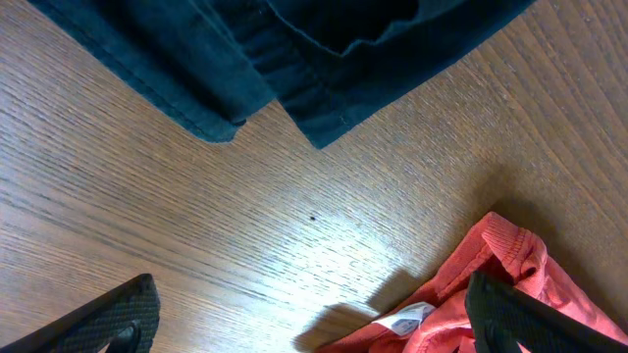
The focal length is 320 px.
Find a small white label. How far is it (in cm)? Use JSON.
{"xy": [402, 323], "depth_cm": 20.4}
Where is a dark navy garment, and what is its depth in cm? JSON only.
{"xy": [214, 57], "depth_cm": 9.0}
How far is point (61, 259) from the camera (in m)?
0.15
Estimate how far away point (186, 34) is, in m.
0.09
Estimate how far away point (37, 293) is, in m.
0.16
